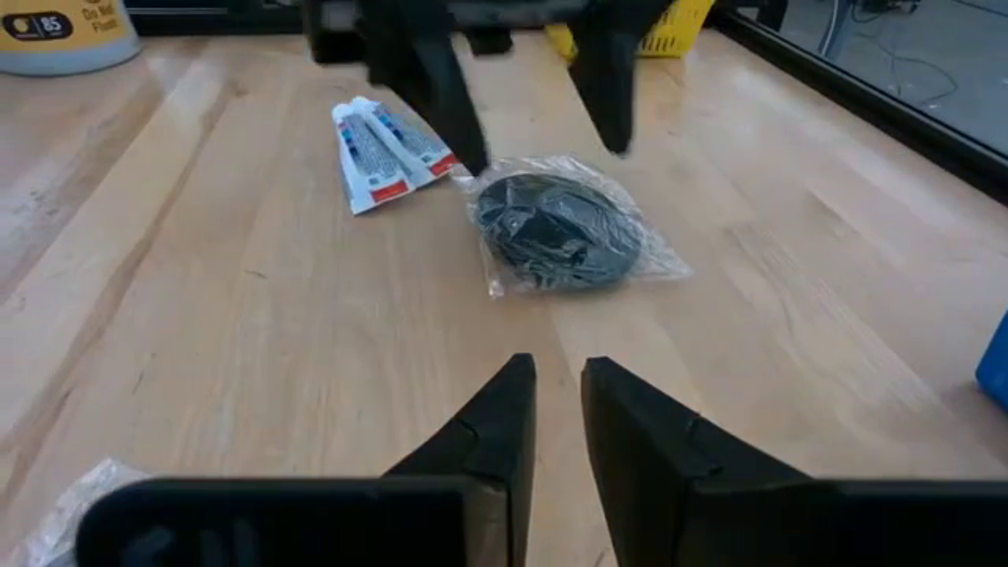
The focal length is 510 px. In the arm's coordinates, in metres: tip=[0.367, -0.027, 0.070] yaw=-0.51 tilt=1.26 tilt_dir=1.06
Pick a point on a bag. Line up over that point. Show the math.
Bag: pixel (561, 229)
Spot straight below the gripper: (534, 538)
Gap right in the picture ≈ 0.018 m
Gap up in the picture ≈ 0.143 m
Picture right, in the arm's axes = (cos(yaw), sin(yaw)) = (cos(-0.51), sin(-0.51)) = (0.873, -0.488)
Picture up, in the arm's axes = (-sin(yaw), cos(yaw)) = (0.488, 0.873)
Move = gap right × picture right + gap up × picture up = 0.018 × (0.873, -0.488) + 0.143 × (0.488, 0.873) = (0.085, 0.116) m
Goal = tip + move = (0.367, -0.027) + (0.085, 0.116) = (0.452, 0.089) m
Distance to move = √(0.085² + 0.116²) = 0.144 m
Lined up to begin with (within 0.02 m)? 0.144 ≥ 0.02, so no
